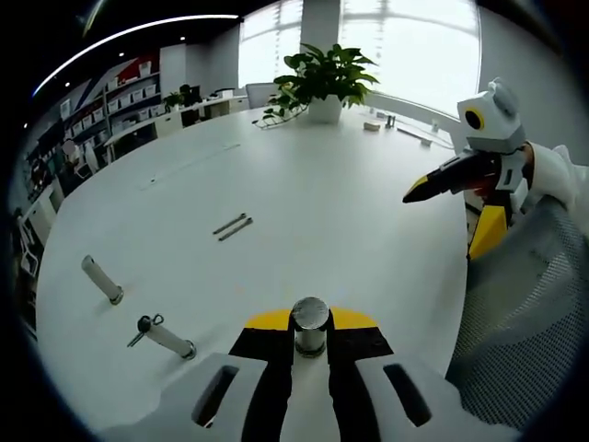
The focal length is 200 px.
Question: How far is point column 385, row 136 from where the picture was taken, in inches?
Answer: Depth: 25.8 in.

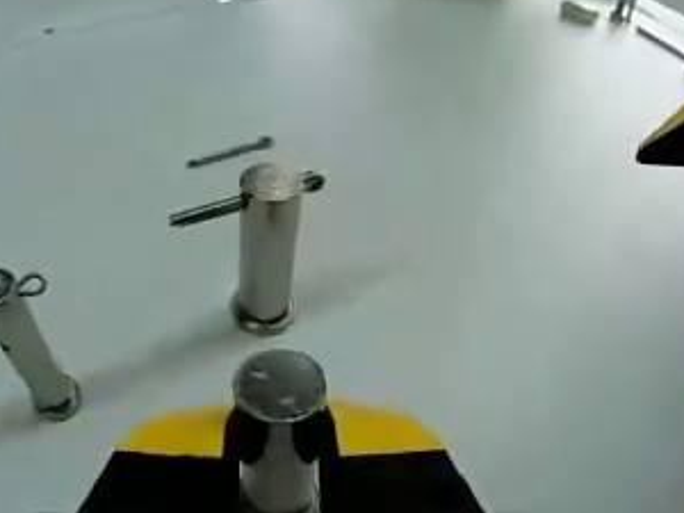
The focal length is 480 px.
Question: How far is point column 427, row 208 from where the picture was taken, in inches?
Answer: Depth: 9.9 in.

